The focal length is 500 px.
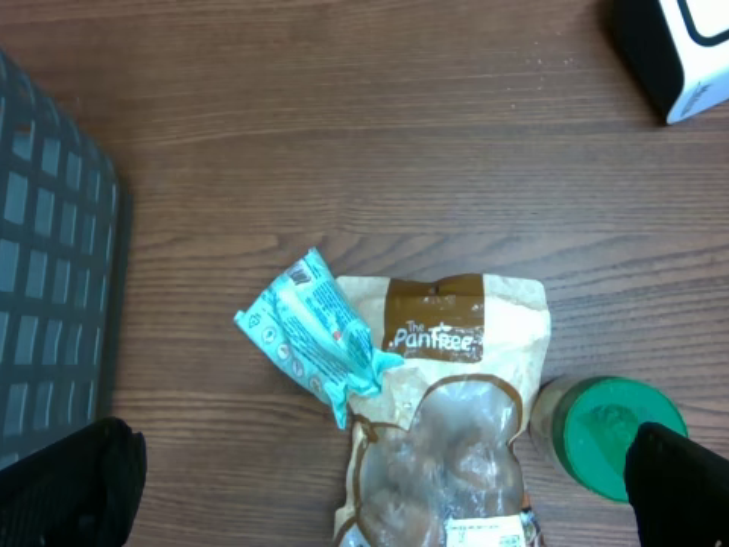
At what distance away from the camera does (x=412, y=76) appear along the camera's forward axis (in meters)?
0.407

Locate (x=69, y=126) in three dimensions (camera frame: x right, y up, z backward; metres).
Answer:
(-0.189, 0.094, -0.316)

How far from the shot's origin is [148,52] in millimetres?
438

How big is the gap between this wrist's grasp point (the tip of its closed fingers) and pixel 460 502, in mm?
243

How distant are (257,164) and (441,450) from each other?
0.261 metres

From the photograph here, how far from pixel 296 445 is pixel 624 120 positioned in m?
0.352

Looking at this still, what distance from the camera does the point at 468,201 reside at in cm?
38.1

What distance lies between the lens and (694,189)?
364 millimetres

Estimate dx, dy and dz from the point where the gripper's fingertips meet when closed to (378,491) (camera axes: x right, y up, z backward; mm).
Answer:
(9, -107, -222)

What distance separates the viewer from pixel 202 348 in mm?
380

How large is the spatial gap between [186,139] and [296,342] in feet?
0.690

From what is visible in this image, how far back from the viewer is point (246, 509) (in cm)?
35.4

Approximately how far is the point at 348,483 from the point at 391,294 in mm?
133

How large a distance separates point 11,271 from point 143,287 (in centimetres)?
13.7

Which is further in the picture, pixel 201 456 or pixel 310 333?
pixel 201 456

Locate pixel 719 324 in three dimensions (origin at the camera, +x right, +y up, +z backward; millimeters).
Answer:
(253, -36, -344)

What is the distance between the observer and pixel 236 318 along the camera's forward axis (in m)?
0.365

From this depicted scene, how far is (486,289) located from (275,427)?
0.183 metres

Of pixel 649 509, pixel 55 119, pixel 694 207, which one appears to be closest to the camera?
pixel 649 509

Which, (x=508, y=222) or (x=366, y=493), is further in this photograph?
(x=508, y=222)

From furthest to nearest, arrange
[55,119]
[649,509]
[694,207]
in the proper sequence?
[694,207] → [55,119] → [649,509]

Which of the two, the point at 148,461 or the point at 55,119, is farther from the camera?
the point at 148,461

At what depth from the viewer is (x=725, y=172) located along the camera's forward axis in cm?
36.4

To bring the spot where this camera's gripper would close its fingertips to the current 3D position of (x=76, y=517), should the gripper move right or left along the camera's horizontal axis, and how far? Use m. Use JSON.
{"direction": "left", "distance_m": 0.049}

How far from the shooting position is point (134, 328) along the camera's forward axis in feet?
1.275

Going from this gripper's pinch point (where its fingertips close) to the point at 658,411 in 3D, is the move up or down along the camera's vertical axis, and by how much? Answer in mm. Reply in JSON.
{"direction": "down", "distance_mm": 40}

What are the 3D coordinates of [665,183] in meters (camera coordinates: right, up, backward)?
(0.228, 0.068, -0.368)
